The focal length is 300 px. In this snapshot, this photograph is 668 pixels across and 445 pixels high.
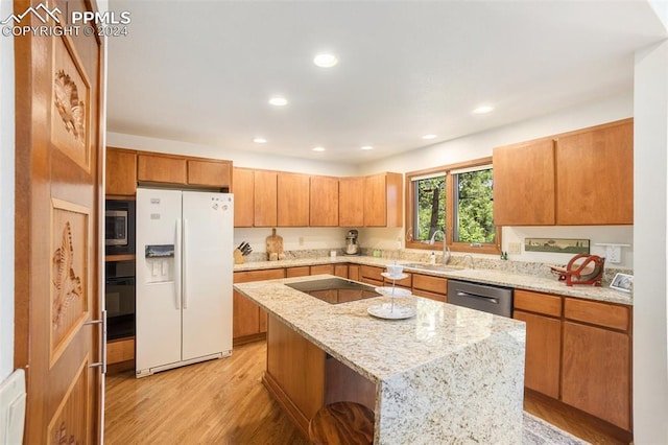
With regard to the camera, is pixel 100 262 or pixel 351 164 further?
pixel 351 164

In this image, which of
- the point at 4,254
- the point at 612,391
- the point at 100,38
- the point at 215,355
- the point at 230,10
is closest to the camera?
the point at 4,254

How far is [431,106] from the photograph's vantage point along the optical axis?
2.67 metres

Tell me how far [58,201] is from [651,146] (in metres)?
2.68

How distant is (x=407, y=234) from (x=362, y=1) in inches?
131

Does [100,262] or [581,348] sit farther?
[581,348]

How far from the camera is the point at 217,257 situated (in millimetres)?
3238

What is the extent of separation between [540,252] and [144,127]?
420cm

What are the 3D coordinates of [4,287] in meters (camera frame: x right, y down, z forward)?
(-0.48, 0.09, 0.44)

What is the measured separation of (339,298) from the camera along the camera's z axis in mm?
2061

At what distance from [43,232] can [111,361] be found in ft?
9.94

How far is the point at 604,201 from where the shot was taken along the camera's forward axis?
2260mm

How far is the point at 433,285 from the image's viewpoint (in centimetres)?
318

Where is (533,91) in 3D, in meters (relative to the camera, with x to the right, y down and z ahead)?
(1.55, -1.01, 2.36)

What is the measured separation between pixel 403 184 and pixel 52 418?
14.0 feet

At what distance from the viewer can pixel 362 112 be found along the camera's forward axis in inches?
111

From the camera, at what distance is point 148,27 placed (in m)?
1.61

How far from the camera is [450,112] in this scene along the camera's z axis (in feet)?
9.21

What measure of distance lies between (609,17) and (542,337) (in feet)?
6.91

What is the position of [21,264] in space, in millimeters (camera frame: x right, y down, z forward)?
(-489, 66, 476)

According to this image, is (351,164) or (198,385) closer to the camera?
(198,385)

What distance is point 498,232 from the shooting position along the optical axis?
3.27 m

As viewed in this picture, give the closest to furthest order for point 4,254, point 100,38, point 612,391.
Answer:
point 4,254, point 100,38, point 612,391
